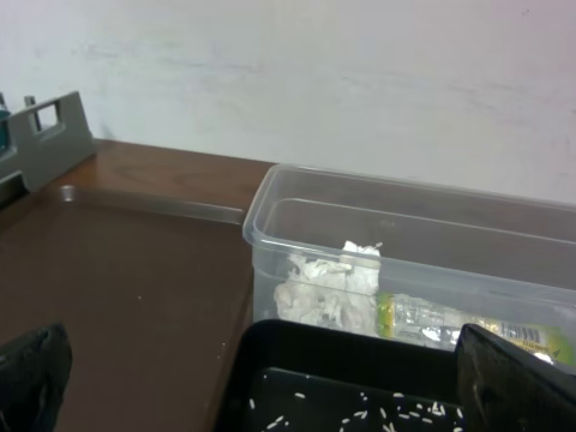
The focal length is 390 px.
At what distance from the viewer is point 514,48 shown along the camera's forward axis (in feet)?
1.653

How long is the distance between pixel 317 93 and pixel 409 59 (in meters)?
0.128

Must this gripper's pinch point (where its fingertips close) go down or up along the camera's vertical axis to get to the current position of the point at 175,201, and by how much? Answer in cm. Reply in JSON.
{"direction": "up", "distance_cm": 5.3}

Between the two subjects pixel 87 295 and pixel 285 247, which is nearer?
pixel 285 247

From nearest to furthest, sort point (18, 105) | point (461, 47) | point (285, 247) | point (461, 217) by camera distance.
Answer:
point (285, 247)
point (461, 217)
point (461, 47)
point (18, 105)

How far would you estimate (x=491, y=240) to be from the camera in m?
0.374

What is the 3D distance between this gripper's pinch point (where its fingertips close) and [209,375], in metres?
0.201

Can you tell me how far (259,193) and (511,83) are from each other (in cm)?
41.3

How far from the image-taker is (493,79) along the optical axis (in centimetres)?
52.4

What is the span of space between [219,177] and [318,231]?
0.230m

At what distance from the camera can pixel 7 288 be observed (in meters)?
0.323

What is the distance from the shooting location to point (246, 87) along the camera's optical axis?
0.574 meters

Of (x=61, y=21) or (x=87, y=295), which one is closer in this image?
(x=87, y=295)

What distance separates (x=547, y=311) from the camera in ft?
0.929

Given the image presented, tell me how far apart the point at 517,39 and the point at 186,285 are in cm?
49.1

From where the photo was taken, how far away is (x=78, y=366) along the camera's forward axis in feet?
0.873

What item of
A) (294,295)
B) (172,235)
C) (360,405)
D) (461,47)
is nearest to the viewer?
(360,405)

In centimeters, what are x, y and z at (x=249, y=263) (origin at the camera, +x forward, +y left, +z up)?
(39.1, 4.0, -4.8)

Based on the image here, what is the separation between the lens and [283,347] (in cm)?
28.2

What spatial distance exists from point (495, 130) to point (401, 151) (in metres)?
0.124

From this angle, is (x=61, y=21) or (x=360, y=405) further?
(x=61, y=21)

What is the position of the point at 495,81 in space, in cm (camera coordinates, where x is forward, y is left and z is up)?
(52.5, -26.8, 17.6)

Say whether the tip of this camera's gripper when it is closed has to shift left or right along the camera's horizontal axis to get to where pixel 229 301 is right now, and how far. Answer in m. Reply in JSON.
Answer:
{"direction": "left", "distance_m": 0.044}

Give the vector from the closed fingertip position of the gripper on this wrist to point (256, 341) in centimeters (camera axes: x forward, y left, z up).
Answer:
(18.3, 1.5, -5.5)

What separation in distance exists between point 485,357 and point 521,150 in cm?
56.5

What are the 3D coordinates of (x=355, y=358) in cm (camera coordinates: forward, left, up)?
(27.7, -4.7, -10.0)

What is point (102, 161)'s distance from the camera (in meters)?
0.574
